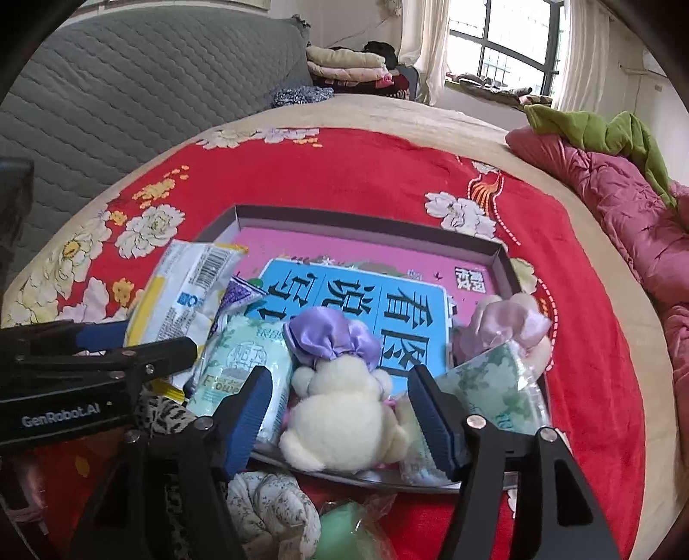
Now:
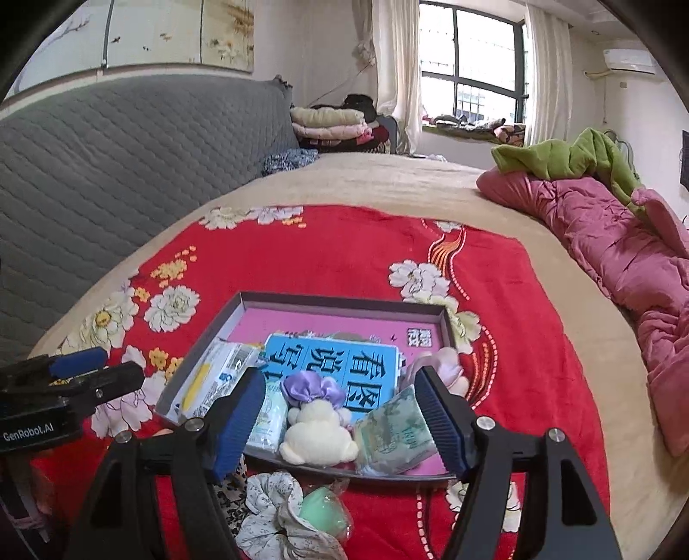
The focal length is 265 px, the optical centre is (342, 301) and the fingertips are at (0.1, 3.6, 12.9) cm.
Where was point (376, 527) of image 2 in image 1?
[424, 551]
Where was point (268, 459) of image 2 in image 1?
[262, 459]
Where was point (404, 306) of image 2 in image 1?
[451, 236]
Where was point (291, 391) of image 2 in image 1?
[301, 339]
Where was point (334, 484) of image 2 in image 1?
[370, 501]
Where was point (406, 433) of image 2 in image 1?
[501, 421]
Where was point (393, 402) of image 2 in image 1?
[477, 367]
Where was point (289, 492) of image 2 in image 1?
[298, 526]
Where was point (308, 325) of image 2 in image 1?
[323, 250]
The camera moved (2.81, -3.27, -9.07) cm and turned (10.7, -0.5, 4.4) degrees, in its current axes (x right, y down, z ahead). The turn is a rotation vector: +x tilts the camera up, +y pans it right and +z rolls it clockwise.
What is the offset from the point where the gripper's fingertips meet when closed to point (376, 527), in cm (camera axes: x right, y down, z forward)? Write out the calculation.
Same point in image 1: (424, 551)
Lens distortion: too large to triangulate
Depth by eye: about 15.8 cm
Right of the camera: about 2.9 cm
Down from the camera: about 18.6 cm
Offset = (right, down, depth) - fingertips = (2.9, 18.6, 15.8) - (0.1, 3.6, 12.9) = (2.8, 15.0, 2.9) cm
Is that point where the fingertips would close? no
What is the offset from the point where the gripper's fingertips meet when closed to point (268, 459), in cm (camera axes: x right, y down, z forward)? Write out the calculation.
Same point in image 1: (262, 459)
Lens distortion: too large to triangulate
Depth by eye: about 18.1 cm
Right of the camera: about -6.0 cm
Down from the camera: about 12.8 cm
Offset = (right, down, depth) - fingertips = (-6.0, 12.8, 18.1) - (0.1, 3.6, 12.9) = (-6.1, 9.2, 5.2) cm
Is that point where the fingertips would close? no
